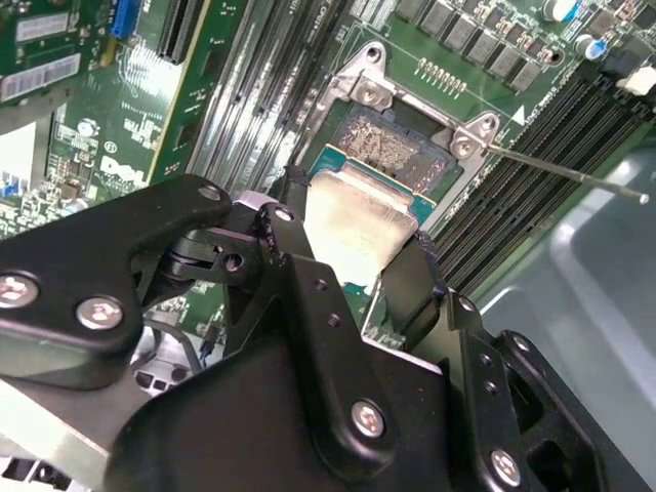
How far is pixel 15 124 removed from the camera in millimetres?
122

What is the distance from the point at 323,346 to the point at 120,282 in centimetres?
3.5

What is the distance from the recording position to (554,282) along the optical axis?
188 millimetres

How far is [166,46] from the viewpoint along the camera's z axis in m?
0.15

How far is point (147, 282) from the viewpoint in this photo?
89 millimetres

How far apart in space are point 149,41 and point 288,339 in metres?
0.14

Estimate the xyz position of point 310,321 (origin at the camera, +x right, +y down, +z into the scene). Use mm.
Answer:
(-3, 14, 74)

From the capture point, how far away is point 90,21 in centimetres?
12.7

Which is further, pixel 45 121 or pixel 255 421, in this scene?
pixel 45 121

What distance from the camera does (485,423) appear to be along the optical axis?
0.07 meters

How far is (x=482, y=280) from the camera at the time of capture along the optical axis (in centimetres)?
21.6

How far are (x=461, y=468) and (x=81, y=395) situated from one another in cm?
6.0

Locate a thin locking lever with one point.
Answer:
(574, 177)

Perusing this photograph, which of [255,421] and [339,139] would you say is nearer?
[255,421]

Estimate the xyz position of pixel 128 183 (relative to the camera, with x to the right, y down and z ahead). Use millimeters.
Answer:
(-93, -28, 190)

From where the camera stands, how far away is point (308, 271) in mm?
88

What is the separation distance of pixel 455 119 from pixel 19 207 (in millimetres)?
210

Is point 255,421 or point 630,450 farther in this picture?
point 630,450

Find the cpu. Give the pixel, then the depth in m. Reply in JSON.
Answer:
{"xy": [349, 219], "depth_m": 0.144}
